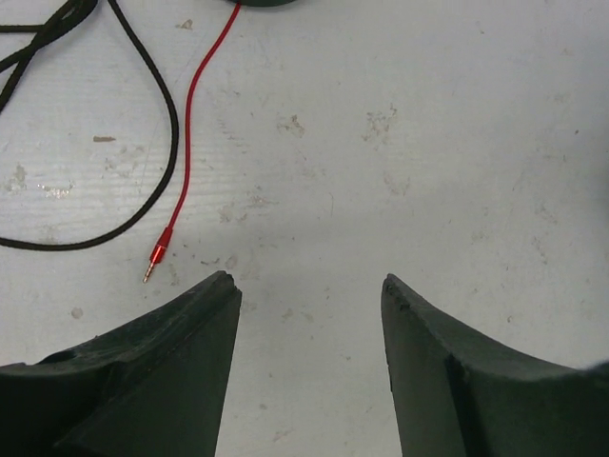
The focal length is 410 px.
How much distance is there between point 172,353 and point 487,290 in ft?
1.051

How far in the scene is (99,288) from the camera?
264 millimetres

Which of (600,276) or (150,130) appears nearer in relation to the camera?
(150,130)

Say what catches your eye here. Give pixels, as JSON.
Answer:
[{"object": "loose black cable", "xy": [12, 83]}]

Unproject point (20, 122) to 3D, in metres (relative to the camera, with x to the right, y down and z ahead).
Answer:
(-0.169, -0.063, 0.251)

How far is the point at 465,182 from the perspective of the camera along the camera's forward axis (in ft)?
1.109

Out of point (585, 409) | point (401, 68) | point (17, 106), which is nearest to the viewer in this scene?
point (585, 409)

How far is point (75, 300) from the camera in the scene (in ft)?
0.855

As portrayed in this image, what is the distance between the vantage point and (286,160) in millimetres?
296

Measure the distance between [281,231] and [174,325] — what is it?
20.3 centimetres

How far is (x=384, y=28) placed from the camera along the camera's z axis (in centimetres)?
31.5

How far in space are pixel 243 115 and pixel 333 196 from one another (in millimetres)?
86

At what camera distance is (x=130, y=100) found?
26.7 cm

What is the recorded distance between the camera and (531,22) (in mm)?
354

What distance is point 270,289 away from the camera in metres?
0.295

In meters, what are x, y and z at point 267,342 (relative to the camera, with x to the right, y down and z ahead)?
(-0.026, 0.081, 0.295)

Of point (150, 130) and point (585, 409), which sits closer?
point (585, 409)

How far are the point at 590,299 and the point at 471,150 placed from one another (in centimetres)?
19.3
